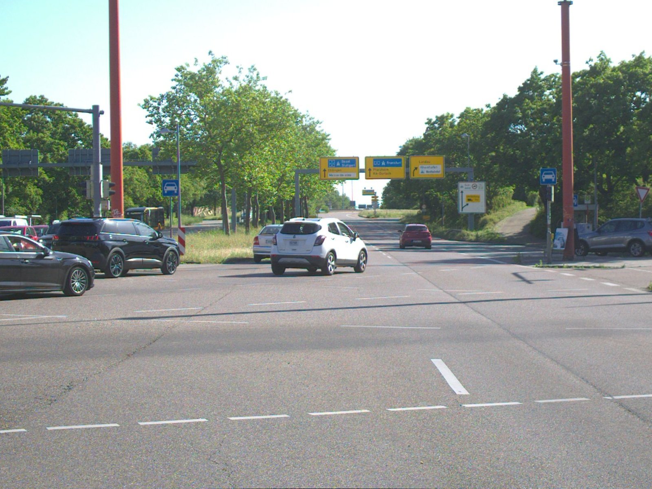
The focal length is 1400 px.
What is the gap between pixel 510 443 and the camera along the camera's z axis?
9.87 m

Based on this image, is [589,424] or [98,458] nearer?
[98,458]

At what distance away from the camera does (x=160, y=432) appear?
1041cm

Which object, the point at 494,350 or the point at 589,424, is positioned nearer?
the point at 589,424

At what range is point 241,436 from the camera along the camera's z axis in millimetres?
10273

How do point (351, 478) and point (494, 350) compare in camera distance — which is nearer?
point (351, 478)

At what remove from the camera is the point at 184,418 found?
11066mm

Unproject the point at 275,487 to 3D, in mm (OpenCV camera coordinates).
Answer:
(-301, 1434, 8278)

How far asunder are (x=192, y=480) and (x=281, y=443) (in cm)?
152

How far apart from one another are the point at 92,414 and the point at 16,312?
40.2ft

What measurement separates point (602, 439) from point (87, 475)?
3.79 meters

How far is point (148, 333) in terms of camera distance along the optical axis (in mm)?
18904

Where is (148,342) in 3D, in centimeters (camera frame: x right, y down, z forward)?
(-224, 124, 1764)

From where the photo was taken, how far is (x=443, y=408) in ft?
38.6

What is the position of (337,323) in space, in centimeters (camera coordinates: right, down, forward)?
(17, 116, 2068)

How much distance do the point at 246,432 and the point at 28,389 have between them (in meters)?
3.14

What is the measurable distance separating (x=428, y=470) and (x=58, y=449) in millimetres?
2593

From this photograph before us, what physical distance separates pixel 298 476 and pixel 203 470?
25.1 inches

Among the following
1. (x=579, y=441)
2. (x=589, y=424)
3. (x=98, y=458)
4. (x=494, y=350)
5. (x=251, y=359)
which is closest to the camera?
(x=98, y=458)

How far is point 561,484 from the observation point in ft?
27.7

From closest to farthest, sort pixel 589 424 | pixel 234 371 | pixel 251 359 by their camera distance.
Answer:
pixel 589 424
pixel 234 371
pixel 251 359

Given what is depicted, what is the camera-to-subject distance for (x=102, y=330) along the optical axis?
19.5 metres

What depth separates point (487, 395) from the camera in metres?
12.6
